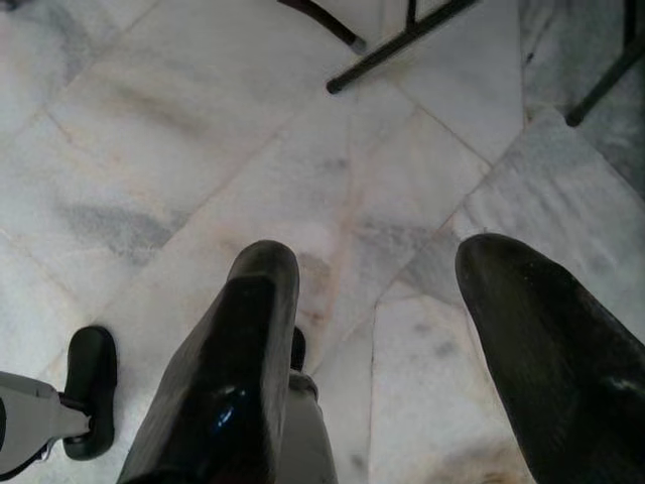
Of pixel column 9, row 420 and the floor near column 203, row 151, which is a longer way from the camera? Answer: The floor near column 203, row 151.
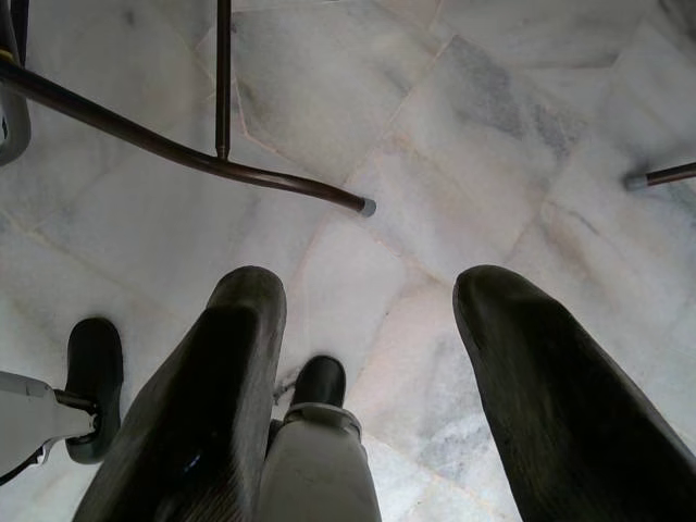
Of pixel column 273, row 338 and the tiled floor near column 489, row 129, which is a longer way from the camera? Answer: The tiled floor near column 489, row 129.
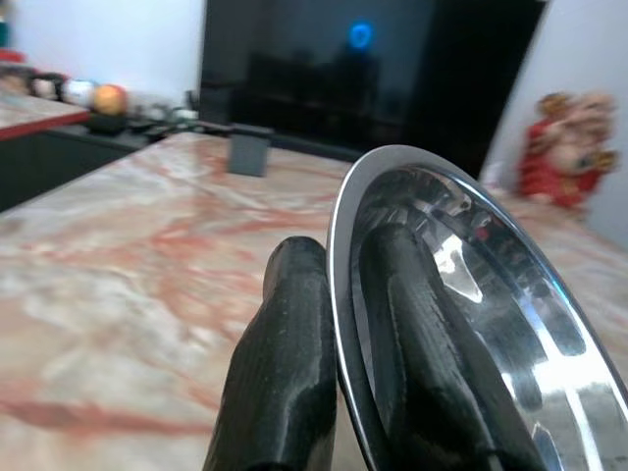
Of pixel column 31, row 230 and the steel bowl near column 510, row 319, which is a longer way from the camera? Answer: Pixel column 31, row 230.
